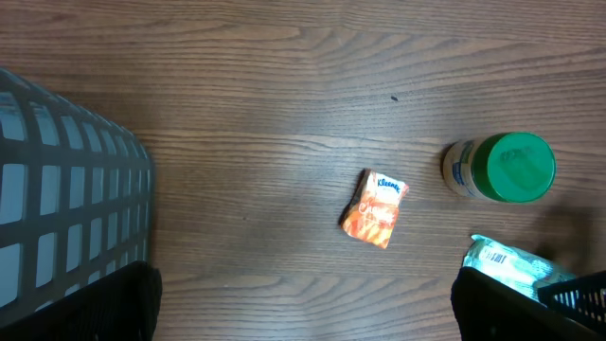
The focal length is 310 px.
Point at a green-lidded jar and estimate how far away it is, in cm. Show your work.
Position in the image: (499, 166)
Edge pixels: (499, 134), (499, 201)
Size in pixels = 201 − 134 = 67 px
Actual size ≈ 6.2 cm
Depth = focal length × actual size / size in pixels = 310 × 6.2 / 67 = 28.7 cm
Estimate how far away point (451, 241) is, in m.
0.36
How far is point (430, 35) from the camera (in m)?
0.36
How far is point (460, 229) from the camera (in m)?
0.36
